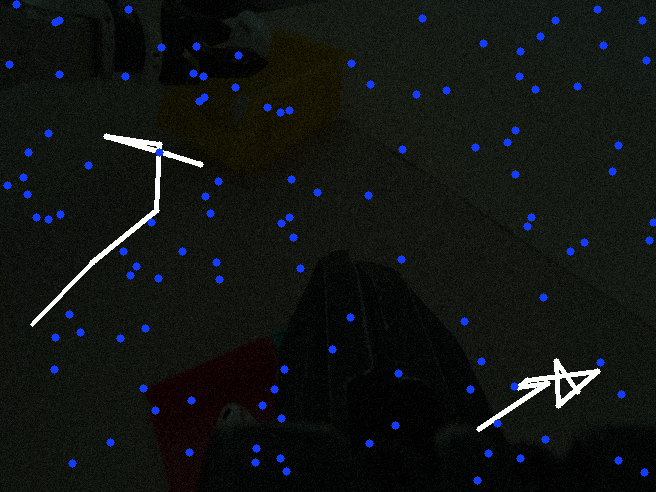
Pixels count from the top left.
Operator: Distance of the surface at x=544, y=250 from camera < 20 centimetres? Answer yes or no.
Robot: no
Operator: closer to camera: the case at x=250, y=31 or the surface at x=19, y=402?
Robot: the surface at x=19, y=402
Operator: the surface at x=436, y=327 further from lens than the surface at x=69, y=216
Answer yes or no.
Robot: no
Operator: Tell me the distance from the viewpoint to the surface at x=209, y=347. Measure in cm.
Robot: 26.7 centimetres
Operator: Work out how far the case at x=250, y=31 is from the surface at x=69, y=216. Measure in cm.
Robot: 24.4 centimetres
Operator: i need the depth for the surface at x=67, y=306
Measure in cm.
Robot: 28.9 centimetres
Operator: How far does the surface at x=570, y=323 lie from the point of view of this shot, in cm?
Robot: 29.6 centimetres
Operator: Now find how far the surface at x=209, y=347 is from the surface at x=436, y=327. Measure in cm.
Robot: 22.7 centimetres
